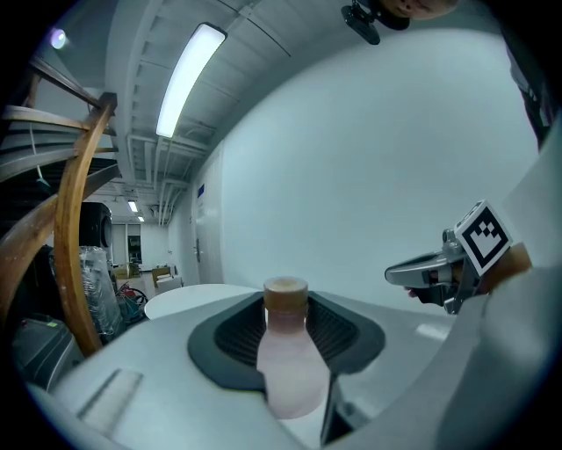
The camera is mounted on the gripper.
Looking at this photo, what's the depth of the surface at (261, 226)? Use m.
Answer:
Around 0.758 meters.
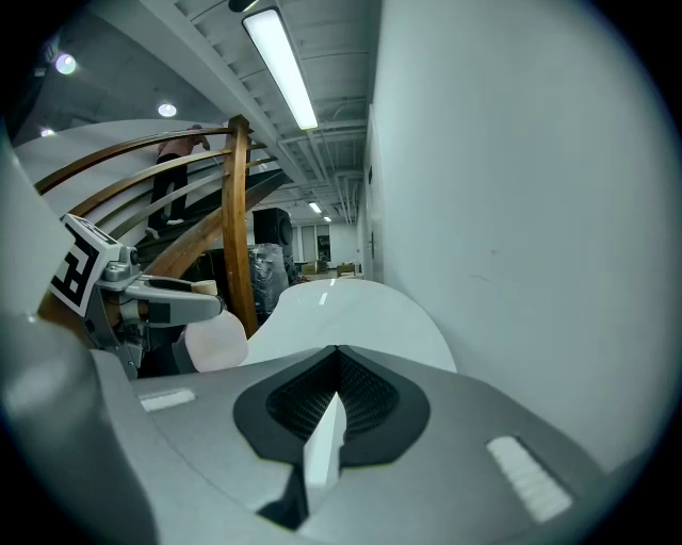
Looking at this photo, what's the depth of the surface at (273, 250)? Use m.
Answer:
Around 1.830 meters.
